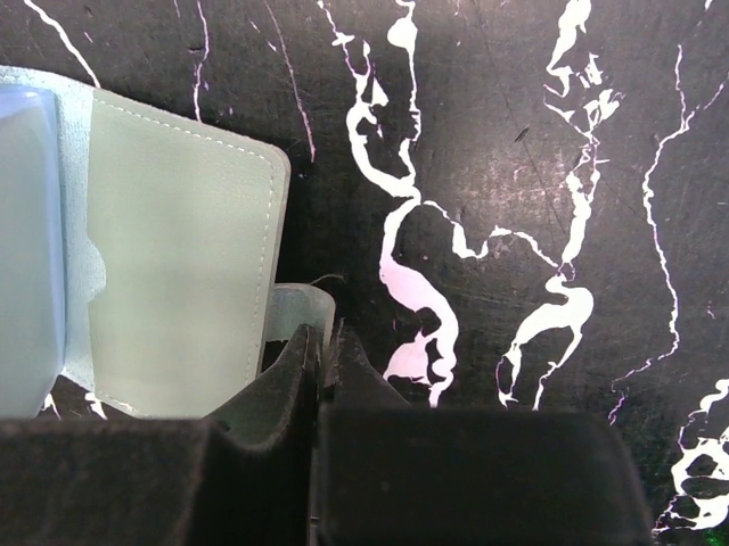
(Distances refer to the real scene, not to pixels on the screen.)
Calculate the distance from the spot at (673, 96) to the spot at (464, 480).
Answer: 130 millimetres
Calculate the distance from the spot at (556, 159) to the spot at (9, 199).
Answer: 143 millimetres
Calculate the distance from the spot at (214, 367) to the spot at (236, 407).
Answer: 80 millimetres
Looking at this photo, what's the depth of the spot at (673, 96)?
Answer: 124 millimetres
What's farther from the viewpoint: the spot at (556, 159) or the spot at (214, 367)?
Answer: the spot at (214, 367)
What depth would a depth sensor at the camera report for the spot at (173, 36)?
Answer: 126 millimetres
